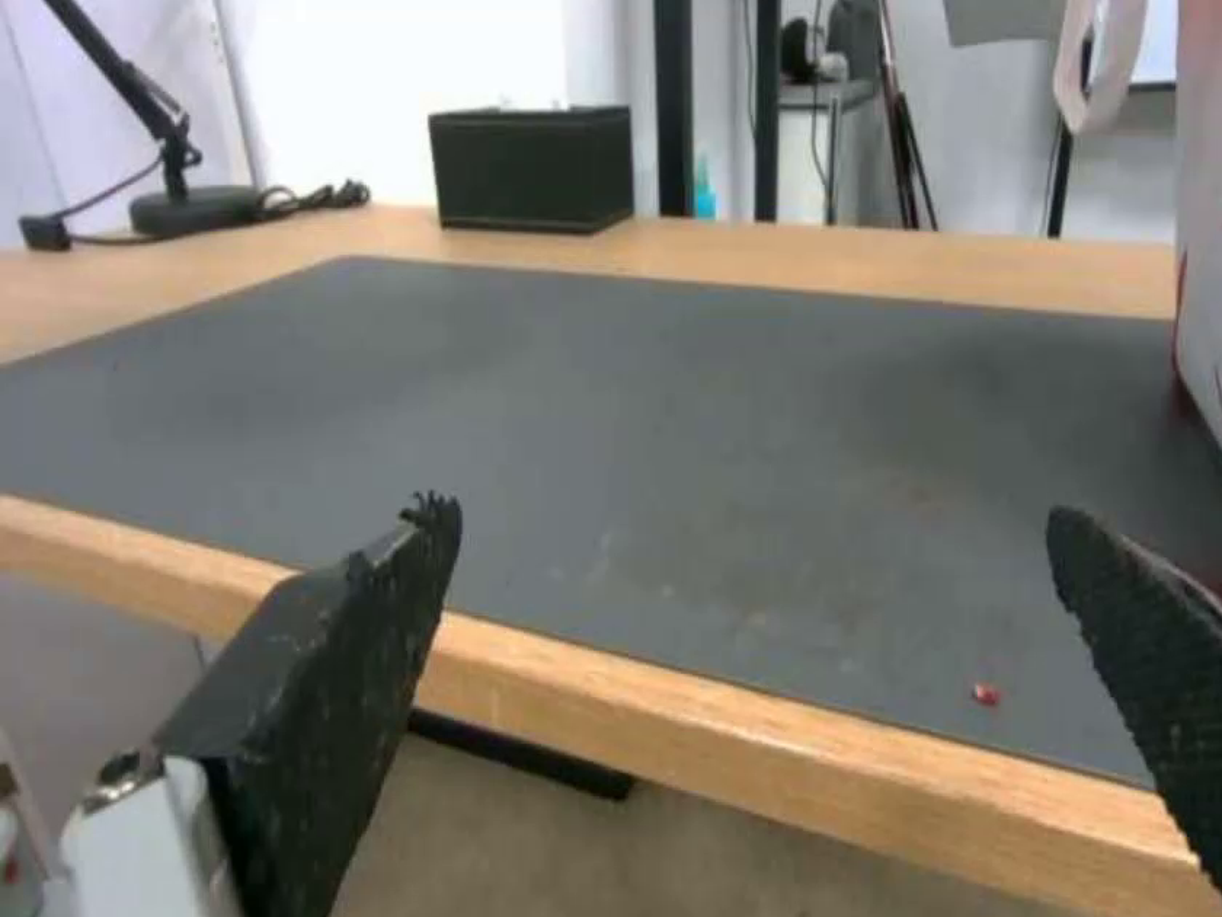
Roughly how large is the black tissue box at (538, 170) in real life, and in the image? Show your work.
Physical size ≈ 22.6 cm
Edge pixels: (435, 173), (630, 168)
Apparent size = √((630 − 435)² + (173 − 168)²) = 195 px
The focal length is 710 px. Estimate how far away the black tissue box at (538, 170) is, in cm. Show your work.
Distance from the camera = focal length × physical size / apparent size = 710 × 22.6 / 195 = 82.3 cm
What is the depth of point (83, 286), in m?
0.679
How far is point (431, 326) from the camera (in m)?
0.544
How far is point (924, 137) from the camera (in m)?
2.868
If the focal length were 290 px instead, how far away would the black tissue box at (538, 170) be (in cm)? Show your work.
Distance from the camera = focal length × physical size / apparent size = 290 × 22.6 / 195 = 33.6 cm
